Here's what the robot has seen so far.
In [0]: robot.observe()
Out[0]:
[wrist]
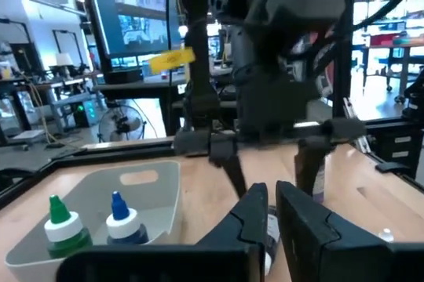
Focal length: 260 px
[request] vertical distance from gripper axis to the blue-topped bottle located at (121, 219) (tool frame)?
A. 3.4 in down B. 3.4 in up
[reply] A
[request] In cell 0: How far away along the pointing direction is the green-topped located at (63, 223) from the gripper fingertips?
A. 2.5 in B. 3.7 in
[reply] B
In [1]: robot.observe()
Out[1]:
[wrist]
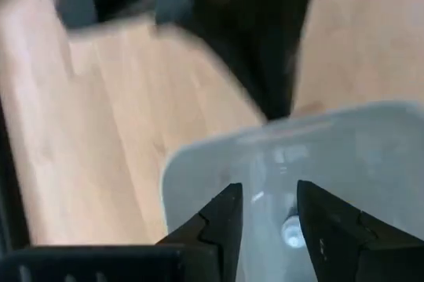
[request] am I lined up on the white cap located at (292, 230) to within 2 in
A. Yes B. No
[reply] B
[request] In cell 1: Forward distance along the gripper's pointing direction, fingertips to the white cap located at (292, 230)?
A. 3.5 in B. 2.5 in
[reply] B
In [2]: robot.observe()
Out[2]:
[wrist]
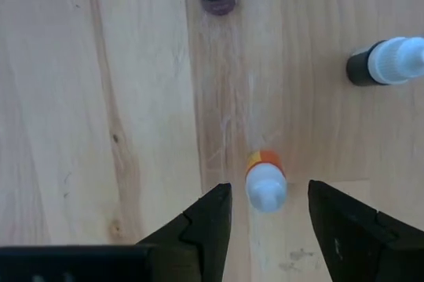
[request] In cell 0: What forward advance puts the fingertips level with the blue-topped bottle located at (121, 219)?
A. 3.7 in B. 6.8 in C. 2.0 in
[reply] A
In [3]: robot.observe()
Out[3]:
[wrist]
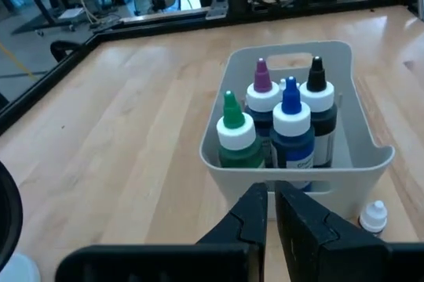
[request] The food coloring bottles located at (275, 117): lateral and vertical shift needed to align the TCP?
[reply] 0.5 in right, 0.4 in up.
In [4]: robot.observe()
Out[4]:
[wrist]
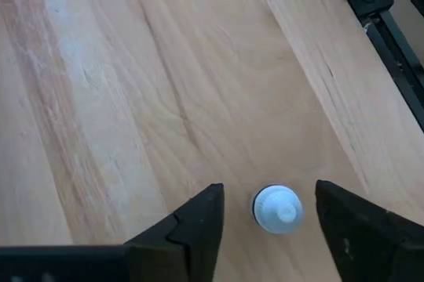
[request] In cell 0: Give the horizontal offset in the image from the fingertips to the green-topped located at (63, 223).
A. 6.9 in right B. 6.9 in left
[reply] B
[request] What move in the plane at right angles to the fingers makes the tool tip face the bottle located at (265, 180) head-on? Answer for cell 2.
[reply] 0.1 in left, 0.3 in up.
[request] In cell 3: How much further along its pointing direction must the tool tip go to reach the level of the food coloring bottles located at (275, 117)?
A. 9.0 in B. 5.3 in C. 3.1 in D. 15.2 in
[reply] C
